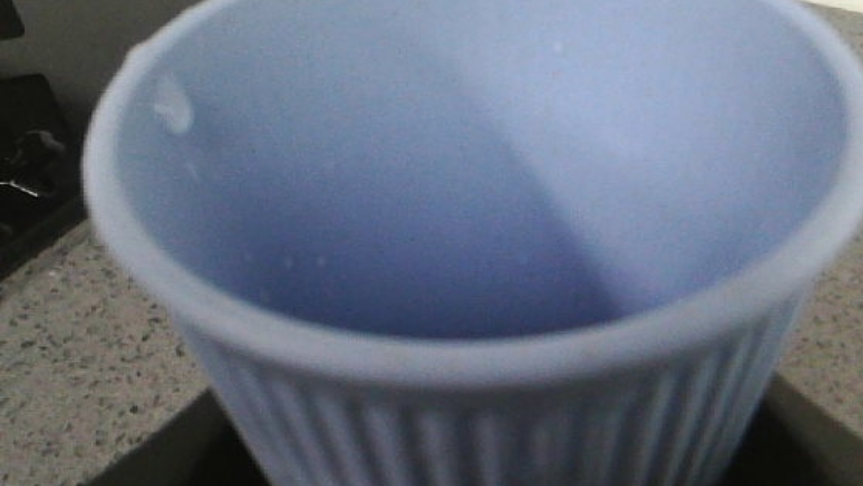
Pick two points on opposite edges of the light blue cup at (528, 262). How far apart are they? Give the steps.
True span ≈ 5.8 cm
Edge pixels: (121, 262), (828, 262)
Span in pixels = 828 - 121 = 707 px
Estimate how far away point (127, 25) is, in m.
0.29
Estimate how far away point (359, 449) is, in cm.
6.3
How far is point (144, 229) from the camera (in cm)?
6.6
